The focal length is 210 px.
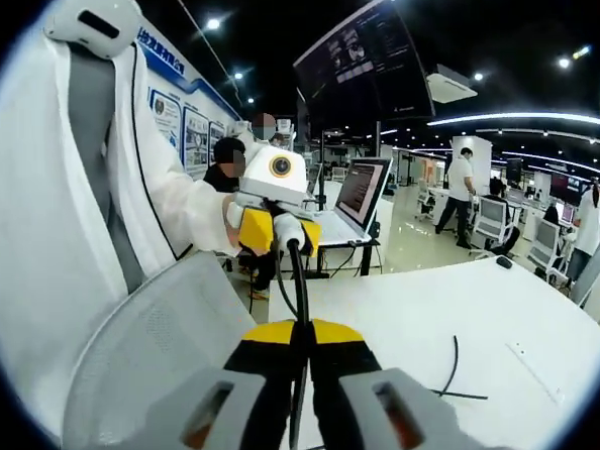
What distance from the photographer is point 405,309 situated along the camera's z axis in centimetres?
49.1

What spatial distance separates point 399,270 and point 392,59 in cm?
230.1

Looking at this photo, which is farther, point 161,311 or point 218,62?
point 218,62

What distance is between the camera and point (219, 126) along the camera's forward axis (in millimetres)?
3250

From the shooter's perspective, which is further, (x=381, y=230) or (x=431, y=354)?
(x=381, y=230)

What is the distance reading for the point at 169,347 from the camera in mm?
195

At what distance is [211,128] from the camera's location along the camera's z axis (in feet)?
9.618

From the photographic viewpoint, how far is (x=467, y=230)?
2.887 m

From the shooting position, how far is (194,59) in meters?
1.887

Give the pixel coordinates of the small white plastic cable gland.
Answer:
(288,236)

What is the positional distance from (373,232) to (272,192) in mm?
556

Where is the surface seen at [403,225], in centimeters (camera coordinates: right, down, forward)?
(209.6, 0.8, 395.6)

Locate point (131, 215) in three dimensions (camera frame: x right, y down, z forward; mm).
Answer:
(-229, -13, 222)

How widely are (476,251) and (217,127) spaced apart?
464.1 centimetres

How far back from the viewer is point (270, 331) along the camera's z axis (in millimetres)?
92

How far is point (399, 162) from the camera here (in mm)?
5123

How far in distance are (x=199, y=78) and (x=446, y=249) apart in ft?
14.708

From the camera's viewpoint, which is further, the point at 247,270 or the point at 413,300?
the point at 247,270
